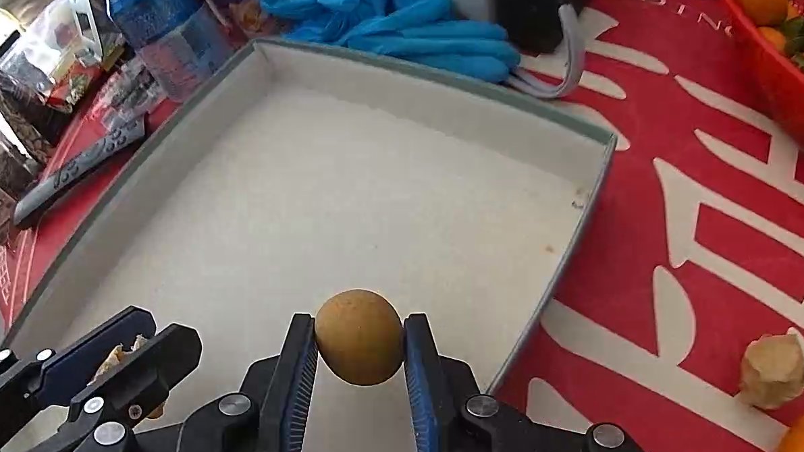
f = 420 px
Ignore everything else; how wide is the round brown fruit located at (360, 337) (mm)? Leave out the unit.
24

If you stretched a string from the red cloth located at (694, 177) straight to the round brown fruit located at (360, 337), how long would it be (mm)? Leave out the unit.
158

